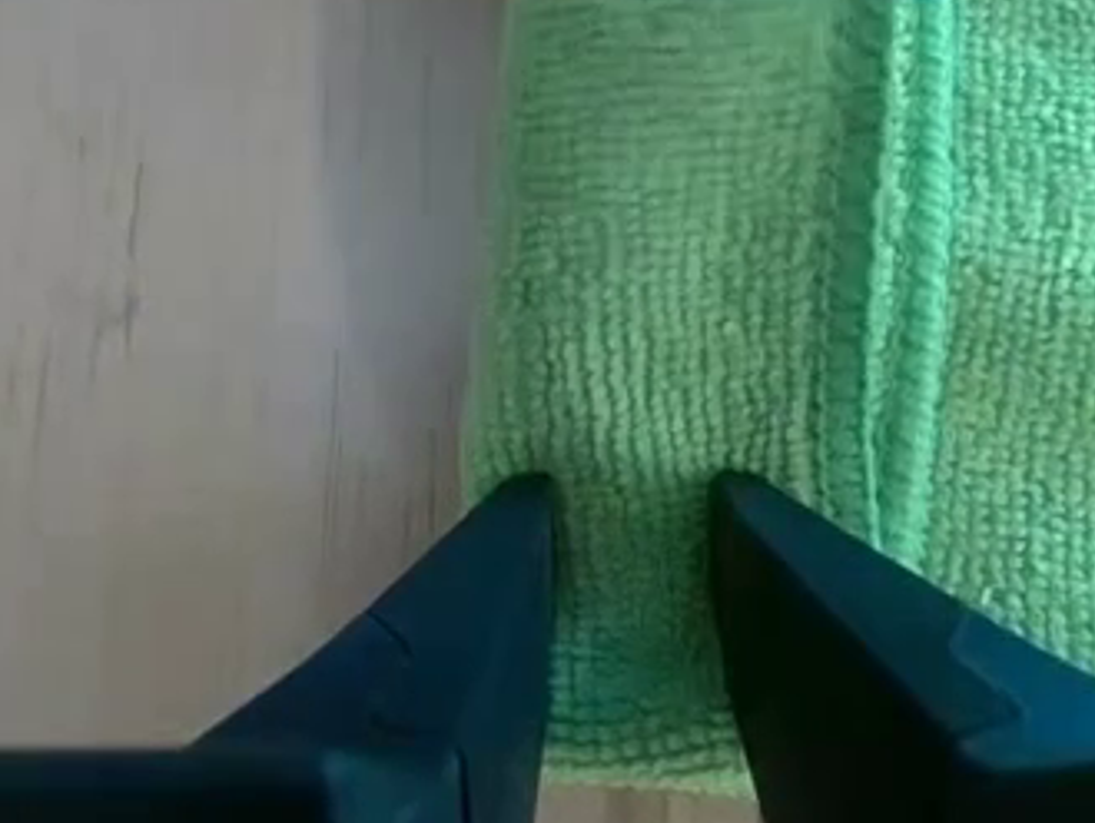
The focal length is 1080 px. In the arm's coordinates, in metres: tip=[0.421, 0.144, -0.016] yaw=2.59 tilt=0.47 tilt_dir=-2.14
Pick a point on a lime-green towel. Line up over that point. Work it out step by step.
Lime-green towel: pixel (1040, 217)
Where the gripper would land: (639, 523)
Error right in the picture: about 0.040 m
Error up in the picture: about 0.030 m
Picture right, in the arm's axes = (cos(yaw), sin(yaw)) = (cos(2.59), sin(2.59)) = (-0.852, 0.524)
Picture up, in the arm's axes = (-sin(yaw), cos(yaw)) = (-0.524, -0.852)
Move = error right * picture right + error up * picture up = 0.040 * (-0.852, 0.524) + 0.030 * (-0.524, -0.852) = (-0.050, -0.005) m
New position = tip + move = (0.421, 0.144) + (-0.050, -0.005) = (0.371, 0.139) m
Distance to move = sqrt((-0.050)^2 + (-0.005)^2) = 0.050 m
Lined up already (within 0.02 m)? 0.050 >= 0.02, so no
